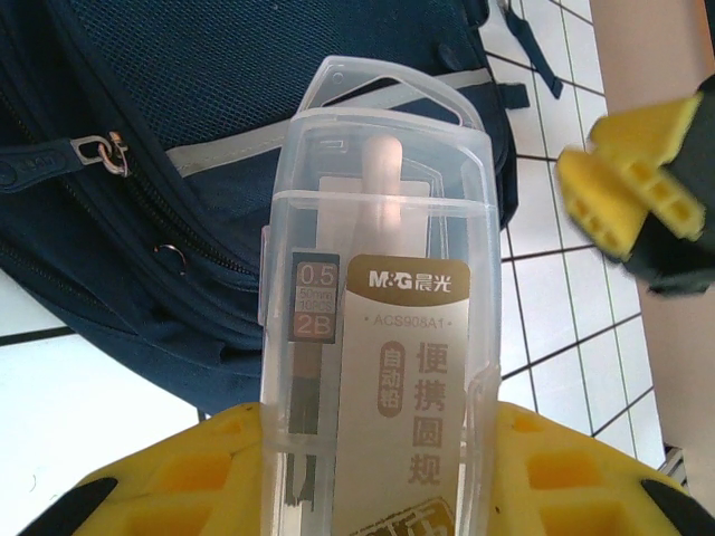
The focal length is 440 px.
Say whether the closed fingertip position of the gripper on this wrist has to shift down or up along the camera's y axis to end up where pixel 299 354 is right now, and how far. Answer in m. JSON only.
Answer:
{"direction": "up", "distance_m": 0.021}

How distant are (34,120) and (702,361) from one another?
743mm

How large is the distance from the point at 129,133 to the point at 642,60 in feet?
2.275

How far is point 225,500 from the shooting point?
59mm

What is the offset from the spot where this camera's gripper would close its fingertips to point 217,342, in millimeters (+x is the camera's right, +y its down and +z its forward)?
(-69, 1, 123)

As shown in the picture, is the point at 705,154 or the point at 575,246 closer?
the point at 705,154

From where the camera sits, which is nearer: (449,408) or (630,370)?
(449,408)

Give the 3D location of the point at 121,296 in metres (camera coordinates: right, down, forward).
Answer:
(-0.102, 0.011, 0.191)

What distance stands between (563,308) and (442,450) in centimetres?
43.9

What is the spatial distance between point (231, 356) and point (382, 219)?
0.171 m

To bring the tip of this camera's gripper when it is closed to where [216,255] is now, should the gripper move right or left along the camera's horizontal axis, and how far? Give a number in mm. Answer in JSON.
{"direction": "left", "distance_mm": 66}

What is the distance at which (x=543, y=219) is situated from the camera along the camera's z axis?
1.489ft

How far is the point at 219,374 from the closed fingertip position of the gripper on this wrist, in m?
0.146

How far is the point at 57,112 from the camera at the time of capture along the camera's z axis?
177 millimetres

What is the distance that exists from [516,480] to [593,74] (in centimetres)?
66.5

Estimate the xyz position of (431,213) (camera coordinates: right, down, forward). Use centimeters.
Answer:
(1.3, -1.0, 7.4)

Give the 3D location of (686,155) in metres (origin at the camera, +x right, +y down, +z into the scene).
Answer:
(0.136, -0.047, 0.180)

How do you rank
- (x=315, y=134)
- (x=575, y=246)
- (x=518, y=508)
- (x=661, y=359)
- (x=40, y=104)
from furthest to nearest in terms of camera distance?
1. (x=661, y=359)
2. (x=575, y=246)
3. (x=40, y=104)
4. (x=315, y=134)
5. (x=518, y=508)

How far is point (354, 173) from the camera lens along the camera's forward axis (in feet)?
0.245

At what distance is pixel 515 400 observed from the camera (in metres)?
0.386

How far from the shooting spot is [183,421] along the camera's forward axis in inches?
8.39

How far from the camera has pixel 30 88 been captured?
0.173m

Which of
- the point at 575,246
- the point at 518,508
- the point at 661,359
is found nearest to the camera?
the point at 518,508

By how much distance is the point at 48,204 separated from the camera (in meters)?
0.178

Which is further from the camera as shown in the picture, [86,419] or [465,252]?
[86,419]

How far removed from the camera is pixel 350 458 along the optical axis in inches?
2.56

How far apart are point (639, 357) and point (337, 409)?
637 mm
